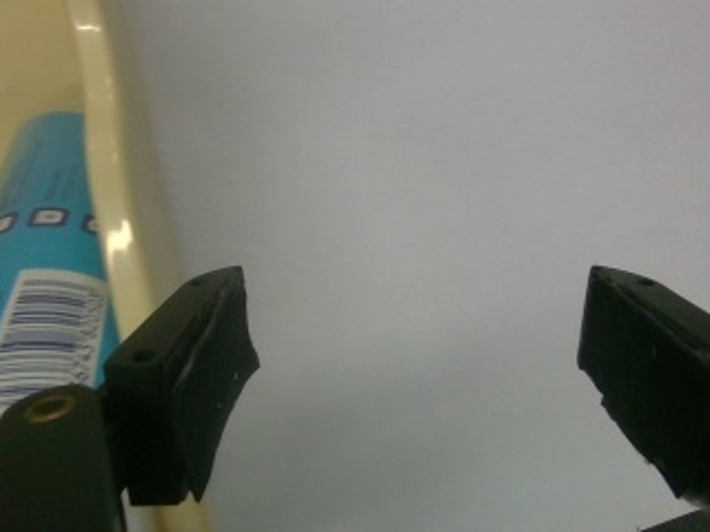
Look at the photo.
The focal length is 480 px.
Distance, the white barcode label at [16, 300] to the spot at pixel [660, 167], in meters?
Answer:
0.396 m
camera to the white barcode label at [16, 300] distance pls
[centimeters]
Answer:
15.2 cm
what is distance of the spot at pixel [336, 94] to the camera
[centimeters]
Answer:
31.2 cm
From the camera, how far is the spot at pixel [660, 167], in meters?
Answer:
0.350 m
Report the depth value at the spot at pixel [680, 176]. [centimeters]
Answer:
35.2 cm
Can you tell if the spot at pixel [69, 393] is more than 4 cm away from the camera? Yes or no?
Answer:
yes
